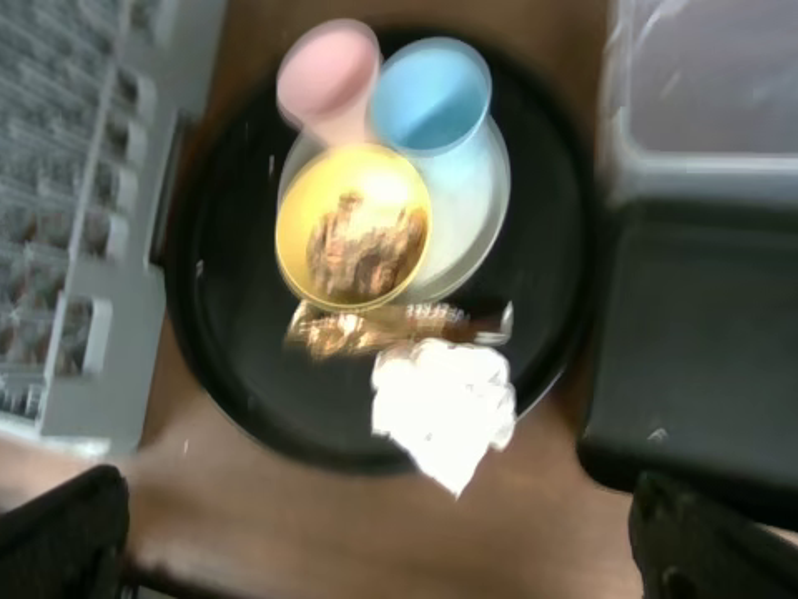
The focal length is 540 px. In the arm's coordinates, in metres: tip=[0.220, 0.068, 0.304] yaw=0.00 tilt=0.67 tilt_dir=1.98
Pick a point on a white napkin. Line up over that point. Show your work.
White napkin: at (441, 381)
Going straight down, the gripper lands at: (501, 426)
Offset right in the image ≈ -0.035 m
Offset up in the image ≈ 0.027 m
Image right, in the arm's axes = (cos(yaw), sin(yaw)) = (cos(0.00), sin(0.00)) = (1.000, 0.000)
Image up, in the arm's axes = (-sin(yaw), cos(yaw)) = (0.000, 1.000)
Move = offset right × image right + offset up × image up = -0.035 × (1.000, 0.000) + 0.027 × (0.000, 1.000) = (-0.035, 0.027) m
New position = tip + move = (0.220, 0.068) + (-0.035, 0.027) = (0.185, 0.095) m
Length of the move = √((-0.035)² + 0.027²) = 0.044 m
Lined up already (within 0.02 m)? 0.044 ≥ 0.02, so no
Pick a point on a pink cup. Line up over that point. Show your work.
Pink cup: at (326, 75)
Going straight down, the gripper lands at: (501, 426)
Offset right in the image ≈ -0.110 m
Offset up in the image ≈ 0.239 m
Image right, in the arm's axes = (cos(yaw), sin(yaw)) = (cos(0.00), sin(0.00)) = (1.000, 0.000)
Image up, in the arm's axes = (-sin(yaw), cos(yaw)) = (0.000, 1.000)
Move = offset right × image right + offset up × image up = -0.110 × (1.000, 0.000) + 0.239 × (0.000, 1.000) = (-0.110, 0.239) m
New position = tip + move = (0.220, 0.068) + (-0.110, 0.239) = (0.110, 0.307) m
Length of the move = √((-0.110)² + 0.239²) = 0.263 m
Lined up already (within 0.02 m)? 0.263 ≥ 0.02, so no
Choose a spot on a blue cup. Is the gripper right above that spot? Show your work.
Blue cup: at (431, 100)
Going straight down, the gripper lands at: (501, 426)
Offset right in the image ≈ -0.037 m
Offset up in the image ≈ 0.215 m
Image right, in the arm's axes = (cos(yaw), sin(yaw)) = (cos(0.00), sin(0.00)) = (1.000, 0.000)
Image up, in the arm's axes = (-sin(yaw), cos(yaw)) = (0.000, 1.000)
Move = offset right × image right + offset up × image up = -0.037 × (1.000, 0.000) + 0.215 × (0.000, 1.000) = (-0.037, 0.215) m
New position = tip + move = (0.220, 0.068) + (-0.037, 0.215) = (0.183, 0.283) m
Length of the move = √((-0.037)² + 0.215²) = 0.218 m
Lined up (within 0.02 m)? 0.218 ≥ 0.02, so no
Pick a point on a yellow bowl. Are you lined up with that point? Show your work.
Yellow bowl: at (364, 168)
Going straight down, the gripper lands at: (501, 426)
Offset right in the image ≈ -0.095 m
Offset up in the image ≈ 0.186 m
Image right, in the arm's axes = (cos(yaw), sin(yaw)) = (cos(0.00), sin(0.00)) = (1.000, 0.000)
Image up, in the arm's axes = (-sin(yaw), cos(yaw)) = (0.000, 1.000)
Move = offset right × image right + offset up × image up = -0.095 × (1.000, 0.000) + 0.186 × (0.000, 1.000) = (-0.095, 0.186) m
New position = tip + move = (0.220, 0.068) + (-0.095, 0.186) = (0.125, 0.254) m
Length of the move = √((-0.095)² + 0.186²) = 0.209 m
Lined up (within 0.02 m)? 0.209 ≥ 0.02, so no
